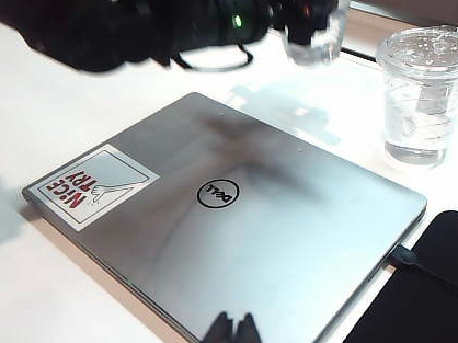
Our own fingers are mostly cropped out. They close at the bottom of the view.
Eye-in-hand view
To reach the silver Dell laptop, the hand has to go left.
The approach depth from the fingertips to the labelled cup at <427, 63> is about 36.5 cm.
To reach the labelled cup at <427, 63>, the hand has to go right.
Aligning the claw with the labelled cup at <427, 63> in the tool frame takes 13.2 cm right and 9.5 cm down.
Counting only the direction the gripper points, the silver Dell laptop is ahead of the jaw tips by 29.1 cm.
